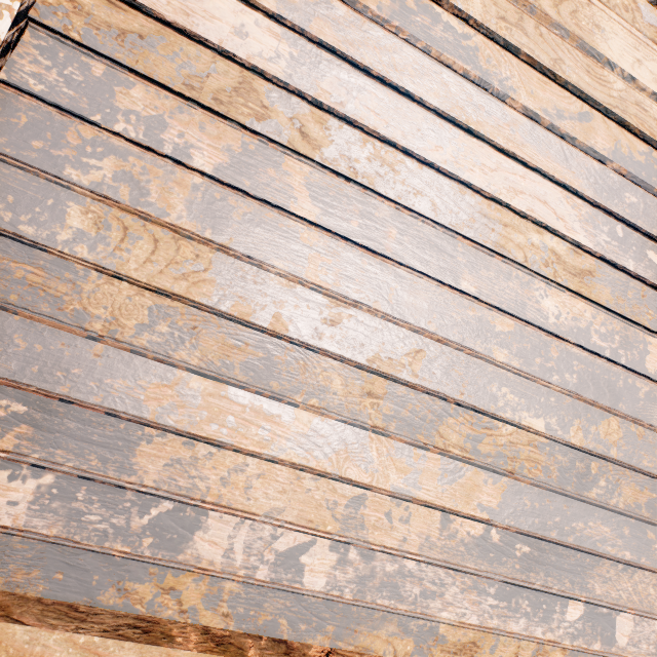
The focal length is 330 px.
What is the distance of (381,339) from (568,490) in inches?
43.9

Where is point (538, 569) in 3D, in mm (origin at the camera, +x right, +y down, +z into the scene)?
(921, 1056, 1440)

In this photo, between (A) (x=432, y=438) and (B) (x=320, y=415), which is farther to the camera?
(A) (x=432, y=438)

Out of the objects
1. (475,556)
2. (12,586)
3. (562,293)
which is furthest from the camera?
(562,293)

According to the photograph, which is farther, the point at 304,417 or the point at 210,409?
the point at 304,417

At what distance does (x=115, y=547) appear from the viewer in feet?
3.51

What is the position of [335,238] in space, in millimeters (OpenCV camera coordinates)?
(25, -341, 1247)

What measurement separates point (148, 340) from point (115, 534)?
64 cm

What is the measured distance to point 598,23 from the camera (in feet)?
4.92

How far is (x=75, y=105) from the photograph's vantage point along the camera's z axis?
1.04 meters

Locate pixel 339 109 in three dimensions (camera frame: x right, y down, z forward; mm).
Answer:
(40, -822, 1232)

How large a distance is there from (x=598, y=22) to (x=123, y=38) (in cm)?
201

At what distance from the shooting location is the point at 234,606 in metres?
1.16

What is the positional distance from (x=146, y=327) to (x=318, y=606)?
120 centimetres

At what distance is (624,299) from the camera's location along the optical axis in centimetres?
155

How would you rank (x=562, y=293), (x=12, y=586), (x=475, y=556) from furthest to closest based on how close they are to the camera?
1. (x=562, y=293)
2. (x=475, y=556)
3. (x=12, y=586)

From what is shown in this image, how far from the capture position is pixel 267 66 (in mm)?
1175

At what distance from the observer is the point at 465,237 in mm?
1354

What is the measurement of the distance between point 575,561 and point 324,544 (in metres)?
1.19

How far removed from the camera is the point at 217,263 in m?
1.15

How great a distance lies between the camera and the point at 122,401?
1.08 meters

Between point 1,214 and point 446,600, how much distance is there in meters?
2.10

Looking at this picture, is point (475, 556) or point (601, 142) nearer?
point (475, 556)
